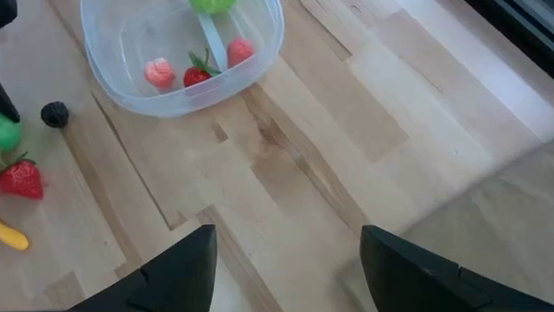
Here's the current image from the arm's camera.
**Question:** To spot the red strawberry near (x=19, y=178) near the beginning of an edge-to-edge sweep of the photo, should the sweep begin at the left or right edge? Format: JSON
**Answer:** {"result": "left"}

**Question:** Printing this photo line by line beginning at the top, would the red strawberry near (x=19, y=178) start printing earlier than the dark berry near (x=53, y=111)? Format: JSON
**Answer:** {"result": "no"}

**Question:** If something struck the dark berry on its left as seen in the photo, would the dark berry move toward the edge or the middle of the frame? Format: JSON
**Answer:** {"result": "the middle"}

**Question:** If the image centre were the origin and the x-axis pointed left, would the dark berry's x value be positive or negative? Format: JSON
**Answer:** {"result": "positive"}

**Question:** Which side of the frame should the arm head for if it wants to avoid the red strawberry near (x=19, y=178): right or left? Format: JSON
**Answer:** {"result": "right"}

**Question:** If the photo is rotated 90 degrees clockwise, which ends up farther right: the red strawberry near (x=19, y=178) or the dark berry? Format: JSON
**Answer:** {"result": "the dark berry"}

